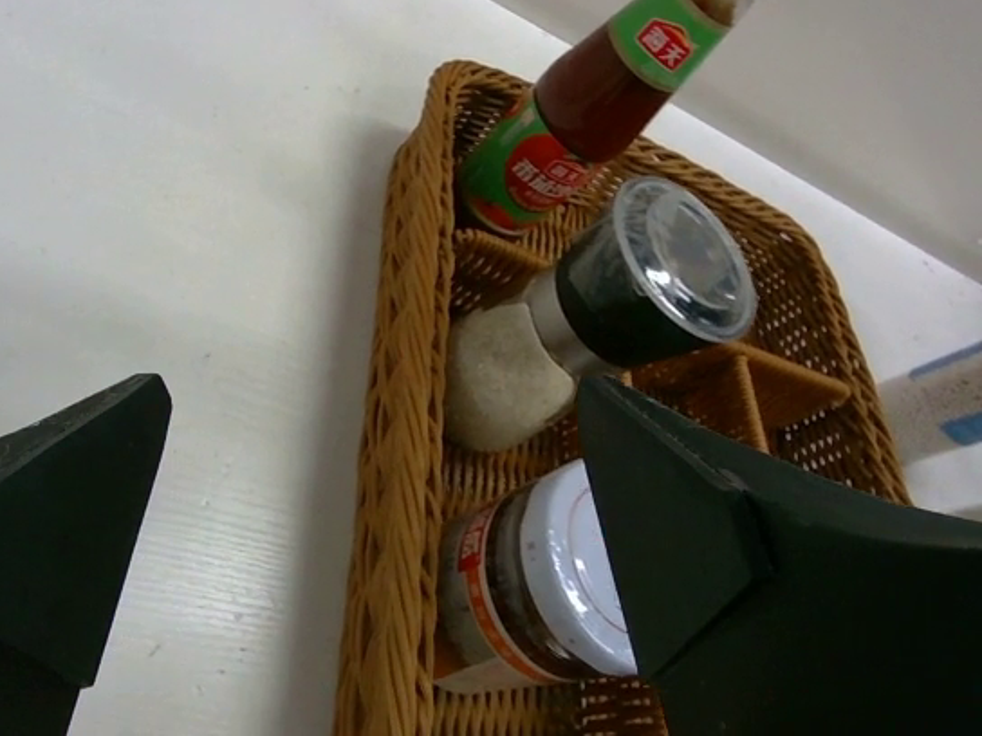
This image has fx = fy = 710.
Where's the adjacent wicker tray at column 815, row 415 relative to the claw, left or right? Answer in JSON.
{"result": "right"}
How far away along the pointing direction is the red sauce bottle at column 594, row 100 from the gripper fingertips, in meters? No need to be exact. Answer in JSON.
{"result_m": 0.18}
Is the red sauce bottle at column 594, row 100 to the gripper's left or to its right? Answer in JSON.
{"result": "right"}
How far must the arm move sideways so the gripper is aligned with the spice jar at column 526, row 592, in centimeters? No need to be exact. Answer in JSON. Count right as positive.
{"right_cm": 4}
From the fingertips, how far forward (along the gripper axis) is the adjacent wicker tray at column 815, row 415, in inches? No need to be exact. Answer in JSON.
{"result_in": 5}
